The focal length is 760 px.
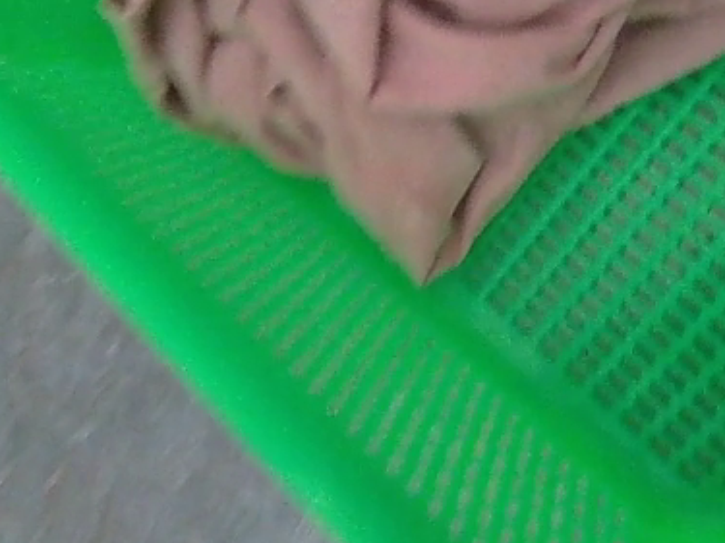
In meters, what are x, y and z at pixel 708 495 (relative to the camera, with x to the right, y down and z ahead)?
(0.107, 0.069, 0.227)

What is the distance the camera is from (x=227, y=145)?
0.893 ft

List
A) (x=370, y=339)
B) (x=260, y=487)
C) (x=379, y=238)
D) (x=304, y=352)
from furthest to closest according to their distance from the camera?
(x=260, y=487), (x=379, y=238), (x=370, y=339), (x=304, y=352)

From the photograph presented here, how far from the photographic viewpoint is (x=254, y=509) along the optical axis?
0.999ft

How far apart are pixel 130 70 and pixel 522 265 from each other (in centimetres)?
15.4

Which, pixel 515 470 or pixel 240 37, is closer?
pixel 515 470

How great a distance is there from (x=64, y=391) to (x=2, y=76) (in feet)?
0.53

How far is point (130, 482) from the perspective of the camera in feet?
1.09

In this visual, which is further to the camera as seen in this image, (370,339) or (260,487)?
(260,487)

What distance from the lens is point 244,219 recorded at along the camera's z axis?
0.798ft

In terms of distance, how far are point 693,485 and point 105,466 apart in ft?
0.81

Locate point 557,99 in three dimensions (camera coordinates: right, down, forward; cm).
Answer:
(5.6, -4.9, 22.1)

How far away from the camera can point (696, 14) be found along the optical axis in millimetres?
208

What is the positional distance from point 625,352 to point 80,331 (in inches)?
9.38

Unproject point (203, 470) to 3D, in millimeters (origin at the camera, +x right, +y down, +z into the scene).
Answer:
(-67, 84, 316)

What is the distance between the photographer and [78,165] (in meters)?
0.22

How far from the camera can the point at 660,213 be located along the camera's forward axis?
0.760ft

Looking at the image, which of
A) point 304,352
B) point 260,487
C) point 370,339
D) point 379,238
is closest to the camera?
point 304,352

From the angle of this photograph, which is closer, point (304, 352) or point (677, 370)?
point (304, 352)

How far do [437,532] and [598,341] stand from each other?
9.4 cm

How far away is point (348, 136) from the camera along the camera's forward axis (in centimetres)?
22.9

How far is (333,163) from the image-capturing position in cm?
24.0

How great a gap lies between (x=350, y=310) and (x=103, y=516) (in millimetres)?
186
